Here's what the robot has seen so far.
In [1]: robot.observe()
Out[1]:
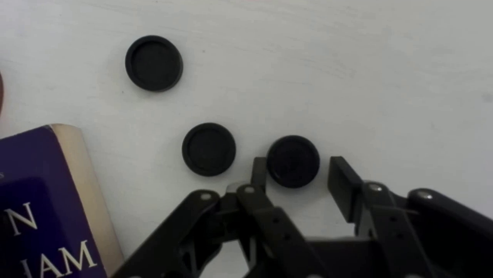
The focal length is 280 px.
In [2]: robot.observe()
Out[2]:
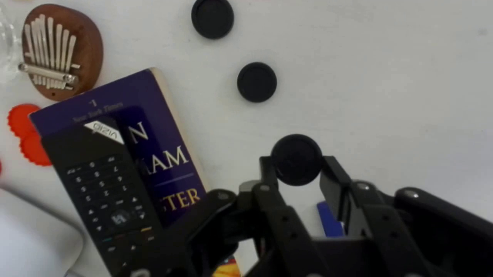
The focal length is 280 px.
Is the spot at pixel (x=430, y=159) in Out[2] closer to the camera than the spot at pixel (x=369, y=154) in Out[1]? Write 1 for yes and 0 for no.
0
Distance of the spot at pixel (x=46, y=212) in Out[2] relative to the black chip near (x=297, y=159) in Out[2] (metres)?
0.234 metres.
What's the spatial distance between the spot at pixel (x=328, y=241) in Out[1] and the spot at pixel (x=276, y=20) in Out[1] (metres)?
0.129 metres.
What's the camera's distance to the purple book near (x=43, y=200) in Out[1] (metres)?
0.140 metres.
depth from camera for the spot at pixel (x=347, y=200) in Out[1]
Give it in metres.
0.148 metres.
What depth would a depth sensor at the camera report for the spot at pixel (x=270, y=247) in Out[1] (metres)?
0.084 metres.
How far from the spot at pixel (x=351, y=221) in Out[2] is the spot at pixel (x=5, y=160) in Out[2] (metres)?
0.288 metres.
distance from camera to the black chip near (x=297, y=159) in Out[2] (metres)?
0.168 metres.
